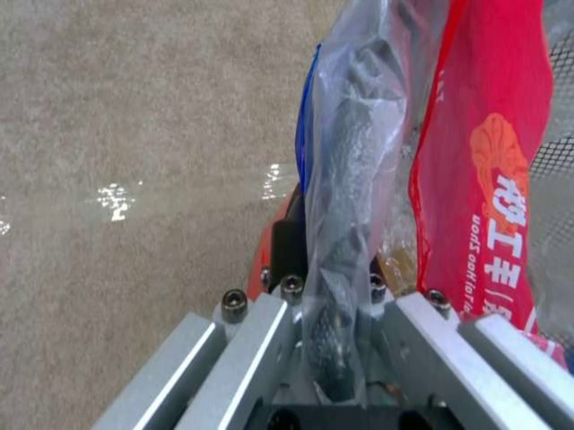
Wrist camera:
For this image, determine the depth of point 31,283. 33.6 cm.
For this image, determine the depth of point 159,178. 40.5 cm.
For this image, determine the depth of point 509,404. 6.1 cm.
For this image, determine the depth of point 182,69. 47.3 cm.
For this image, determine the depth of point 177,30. 49.9 cm.
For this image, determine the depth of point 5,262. 33.9 cm.
